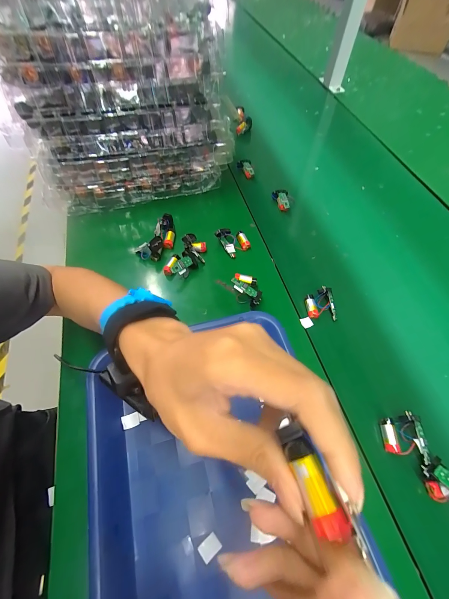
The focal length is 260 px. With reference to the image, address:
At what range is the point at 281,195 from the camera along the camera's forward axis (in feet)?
1.755

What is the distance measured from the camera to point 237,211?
0.584 m

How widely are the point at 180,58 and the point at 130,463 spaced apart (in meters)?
0.525

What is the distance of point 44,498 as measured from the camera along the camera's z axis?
0.345 m

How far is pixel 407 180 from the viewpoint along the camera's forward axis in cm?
53.0

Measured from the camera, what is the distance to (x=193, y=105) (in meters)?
0.407

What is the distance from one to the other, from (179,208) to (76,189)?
182mm

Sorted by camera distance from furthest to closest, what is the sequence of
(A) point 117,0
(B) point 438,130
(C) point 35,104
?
(B) point 438,130, (C) point 35,104, (A) point 117,0

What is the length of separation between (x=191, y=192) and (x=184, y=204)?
0.093 ft

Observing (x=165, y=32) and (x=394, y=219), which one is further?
(x=394, y=219)

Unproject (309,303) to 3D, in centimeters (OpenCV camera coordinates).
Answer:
(13.2, 0.6, 40.9)

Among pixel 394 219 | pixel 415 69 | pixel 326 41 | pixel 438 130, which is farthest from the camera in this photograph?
pixel 326 41

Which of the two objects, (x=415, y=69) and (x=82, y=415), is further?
(x=415, y=69)

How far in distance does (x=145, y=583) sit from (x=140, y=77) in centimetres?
59.7

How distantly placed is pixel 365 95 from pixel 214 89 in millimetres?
628

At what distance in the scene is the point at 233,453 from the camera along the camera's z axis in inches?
5.29

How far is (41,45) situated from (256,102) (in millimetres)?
719

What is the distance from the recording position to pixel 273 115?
35.84 inches

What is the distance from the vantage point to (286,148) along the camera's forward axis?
1043 mm

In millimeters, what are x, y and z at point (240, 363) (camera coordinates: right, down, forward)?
(7, 29, 122)

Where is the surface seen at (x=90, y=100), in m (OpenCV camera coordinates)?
(-0.202, -0.301, 0.395)

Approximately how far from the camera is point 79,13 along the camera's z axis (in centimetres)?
30.8

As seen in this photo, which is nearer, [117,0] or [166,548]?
[166,548]
